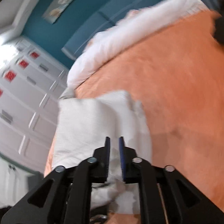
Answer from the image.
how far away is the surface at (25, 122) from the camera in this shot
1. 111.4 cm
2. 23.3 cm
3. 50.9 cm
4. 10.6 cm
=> 1
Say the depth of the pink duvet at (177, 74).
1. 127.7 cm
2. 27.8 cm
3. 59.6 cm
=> 2
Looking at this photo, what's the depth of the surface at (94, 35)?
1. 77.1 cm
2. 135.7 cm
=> 2
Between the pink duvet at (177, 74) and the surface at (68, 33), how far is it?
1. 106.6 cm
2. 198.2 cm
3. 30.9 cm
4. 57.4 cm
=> 2
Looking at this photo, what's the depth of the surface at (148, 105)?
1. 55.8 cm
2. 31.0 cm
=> 2
